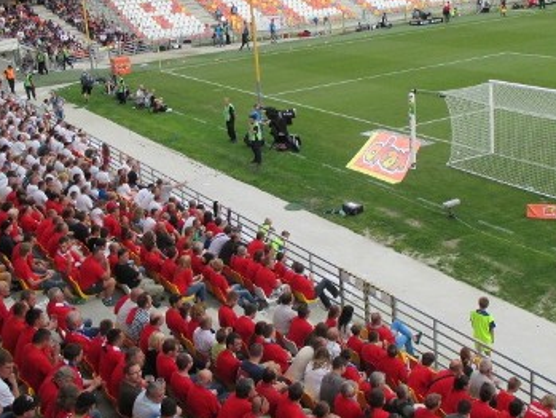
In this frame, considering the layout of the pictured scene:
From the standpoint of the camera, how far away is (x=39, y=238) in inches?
534

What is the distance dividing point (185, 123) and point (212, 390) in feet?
65.8

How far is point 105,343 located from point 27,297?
4.56 feet

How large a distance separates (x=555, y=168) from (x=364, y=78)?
15.2 m

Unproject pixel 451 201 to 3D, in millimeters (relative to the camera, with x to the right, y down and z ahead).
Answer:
(3629, -153, 17763)

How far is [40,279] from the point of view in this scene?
12.0 meters

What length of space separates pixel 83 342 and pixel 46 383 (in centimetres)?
110

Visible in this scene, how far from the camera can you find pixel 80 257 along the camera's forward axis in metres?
12.7

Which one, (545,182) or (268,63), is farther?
(268,63)

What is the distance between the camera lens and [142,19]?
162 ft

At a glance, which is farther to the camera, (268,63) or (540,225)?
(268,63)

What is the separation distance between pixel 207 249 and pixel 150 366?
462cm

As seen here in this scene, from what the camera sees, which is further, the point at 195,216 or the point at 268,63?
the point at 268,63

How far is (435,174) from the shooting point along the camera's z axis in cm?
2070

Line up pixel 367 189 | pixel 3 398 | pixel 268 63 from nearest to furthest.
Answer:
pixel 3 398 → pixel 367 189 → pixel 268 63

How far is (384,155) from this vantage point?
22256 millimetres

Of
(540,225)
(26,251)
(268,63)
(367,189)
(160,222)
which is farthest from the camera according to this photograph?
(268,63)

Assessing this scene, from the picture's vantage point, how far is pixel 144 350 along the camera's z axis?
9683mm

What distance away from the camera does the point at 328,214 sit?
1854cm

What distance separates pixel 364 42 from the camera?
4447cm

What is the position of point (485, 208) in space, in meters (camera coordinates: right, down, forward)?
(4.42, -0.02, 18.13)

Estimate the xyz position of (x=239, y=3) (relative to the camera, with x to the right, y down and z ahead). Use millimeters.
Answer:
(-2403, -12874, 53131)

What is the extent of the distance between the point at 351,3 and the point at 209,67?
19.1 meters
